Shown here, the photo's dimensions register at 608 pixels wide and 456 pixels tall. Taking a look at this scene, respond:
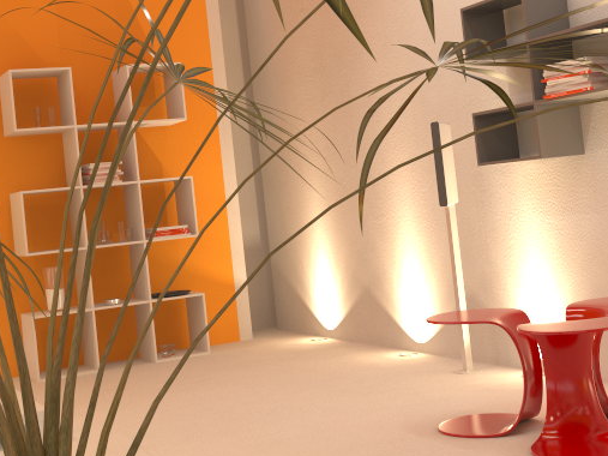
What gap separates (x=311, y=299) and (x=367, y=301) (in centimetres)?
81

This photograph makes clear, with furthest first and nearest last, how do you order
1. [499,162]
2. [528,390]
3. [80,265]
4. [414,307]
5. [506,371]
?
1. [80,265]
2. [414,307]
3. [506,371]
4. [499,162]
5. [528,390]

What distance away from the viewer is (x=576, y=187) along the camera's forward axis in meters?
5.07

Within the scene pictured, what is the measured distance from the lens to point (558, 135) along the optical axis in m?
4.92

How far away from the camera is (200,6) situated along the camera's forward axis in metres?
7.71

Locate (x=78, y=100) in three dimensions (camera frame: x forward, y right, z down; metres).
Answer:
(7.29, -1.57, -0.89)

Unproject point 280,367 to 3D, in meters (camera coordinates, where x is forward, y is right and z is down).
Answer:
(6.39, -0.15, 0.83)

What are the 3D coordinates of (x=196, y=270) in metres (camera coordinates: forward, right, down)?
(7.66, -0.78, 0.30)

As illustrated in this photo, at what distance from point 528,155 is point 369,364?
1610 millimetres

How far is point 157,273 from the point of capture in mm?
7527

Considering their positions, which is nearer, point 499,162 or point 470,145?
point 499,162

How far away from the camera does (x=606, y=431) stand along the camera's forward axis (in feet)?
13.2

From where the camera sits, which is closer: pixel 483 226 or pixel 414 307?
pixel 483 226

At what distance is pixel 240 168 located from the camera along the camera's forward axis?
8370 millimetres

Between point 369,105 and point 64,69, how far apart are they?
201 centimetres

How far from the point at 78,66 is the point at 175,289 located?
172 centimetres

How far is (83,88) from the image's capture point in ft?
24.0

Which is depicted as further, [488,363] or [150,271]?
[150,271]

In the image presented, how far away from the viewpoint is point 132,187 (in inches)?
283

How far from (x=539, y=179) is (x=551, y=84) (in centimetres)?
70

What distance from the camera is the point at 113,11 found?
24.3ft

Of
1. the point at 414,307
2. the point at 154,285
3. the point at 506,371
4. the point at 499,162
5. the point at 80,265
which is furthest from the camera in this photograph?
the point at 154,285

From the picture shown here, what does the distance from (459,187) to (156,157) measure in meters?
2.53
